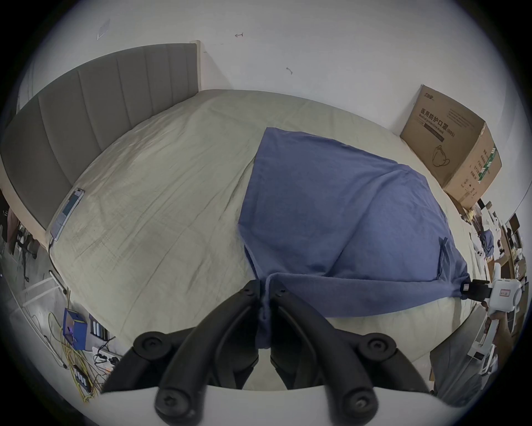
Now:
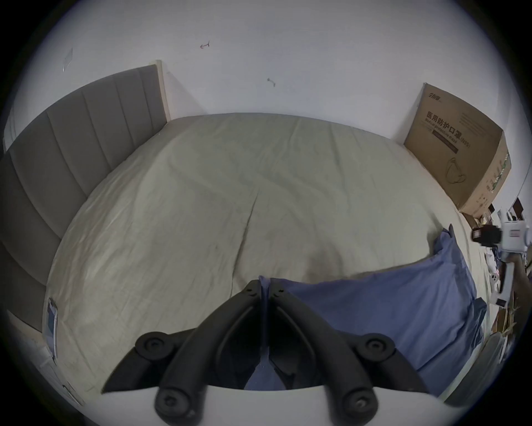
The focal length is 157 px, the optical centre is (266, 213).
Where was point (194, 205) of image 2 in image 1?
[233, 126]
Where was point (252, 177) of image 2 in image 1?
[271, 120]
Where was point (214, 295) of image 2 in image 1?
[245, 157]
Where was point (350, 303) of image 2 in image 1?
[331, 175]
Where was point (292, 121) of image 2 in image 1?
[302, 101]
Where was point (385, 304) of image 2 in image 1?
[358, 186]
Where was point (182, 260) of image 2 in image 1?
[225, 144]
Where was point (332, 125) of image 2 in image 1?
[334, 108]
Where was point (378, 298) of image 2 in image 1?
[352, 181]
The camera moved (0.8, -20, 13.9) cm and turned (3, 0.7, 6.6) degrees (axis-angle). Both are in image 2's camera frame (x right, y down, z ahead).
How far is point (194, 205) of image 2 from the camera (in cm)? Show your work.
Match in image 1: (233, 126)
Lens distortion: too large to triangulate
Depth ≈ 27.5 cm
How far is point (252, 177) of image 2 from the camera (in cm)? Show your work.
Match in image 1: (271, 120)
Lens distortion: too large to triangulate
Depth ≈ 33.3 cm
